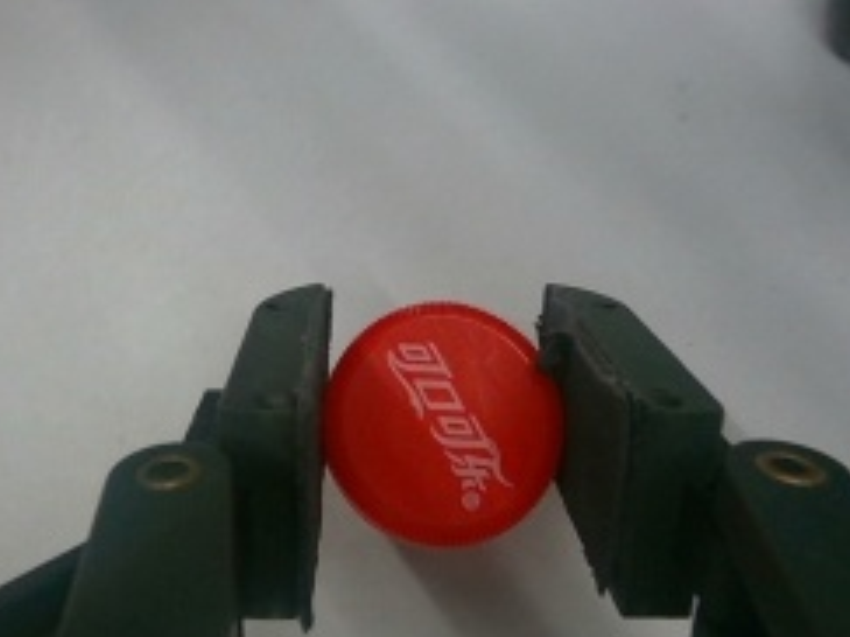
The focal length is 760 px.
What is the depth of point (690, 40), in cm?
13.2
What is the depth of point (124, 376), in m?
0.127
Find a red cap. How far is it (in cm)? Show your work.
Position in the image: (442, 421)
Opposite edges: (444, 302), (444, 547)
Size in the image = 547 - 302 = 245 px
Physical size ~ 2.7 cm
Depth = focal length * physical size / size in the image = 760 * 2.7 / 245 = 8.4 cm
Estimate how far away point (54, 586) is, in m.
0.064
